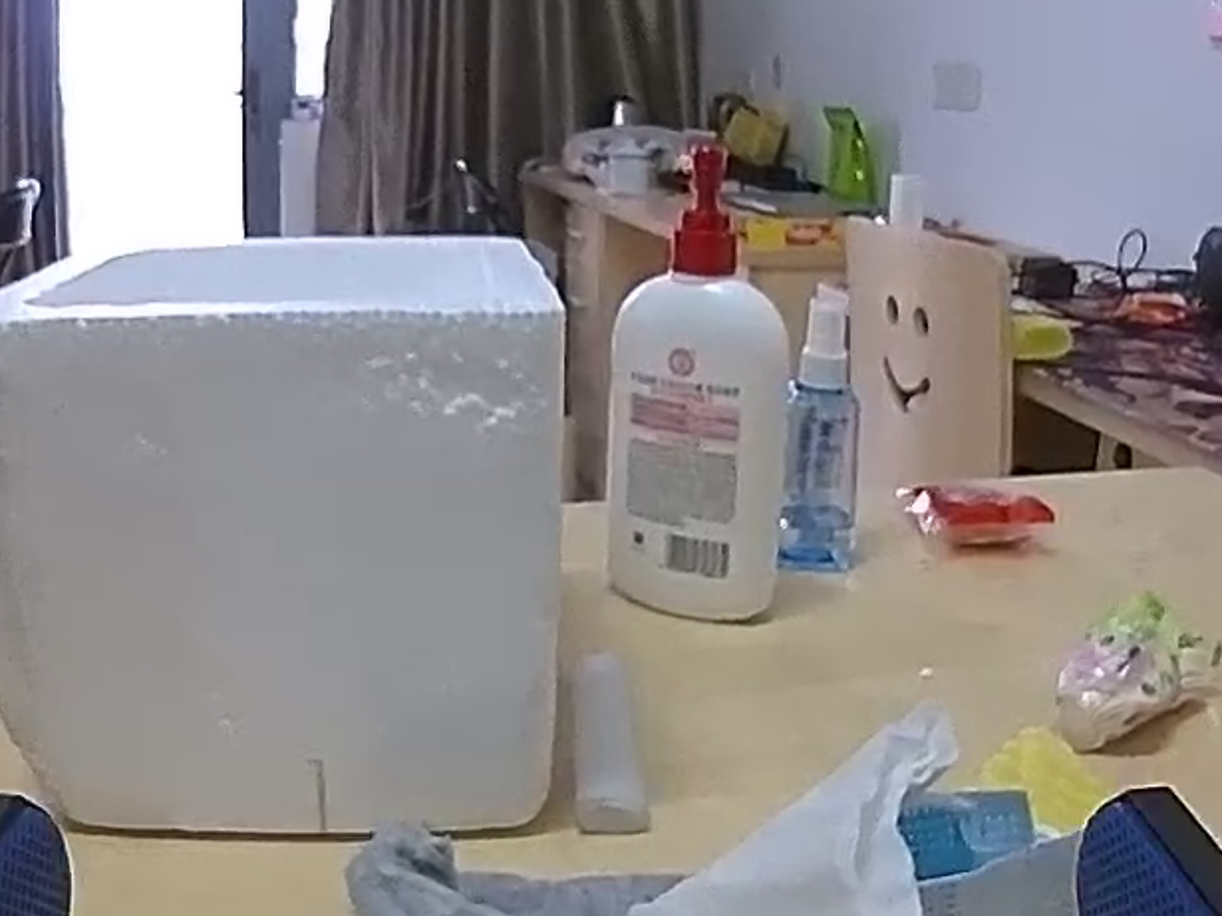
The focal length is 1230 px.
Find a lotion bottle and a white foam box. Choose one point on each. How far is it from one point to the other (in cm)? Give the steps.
Lotion bottle: pixel (696, 434), depth ≈ 49.1 cm
White foam box: pixel (265, 533), depth ≈ 32.2 cm
Gap in the image plane ≈ 13.6 cm
Depth gap = 49.1 - 32.2 = 16.9 cm
Total distance = √(gap in the image plane² + depth gap²) = √(13.6² + 16.9²) = 21.7 cm
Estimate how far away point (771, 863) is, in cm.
21.4
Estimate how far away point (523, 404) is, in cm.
32.2
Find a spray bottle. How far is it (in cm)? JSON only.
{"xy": [821, 463], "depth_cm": 56.1}
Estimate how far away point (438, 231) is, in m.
3.459
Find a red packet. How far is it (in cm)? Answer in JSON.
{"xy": [980, 513], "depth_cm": 59.0}
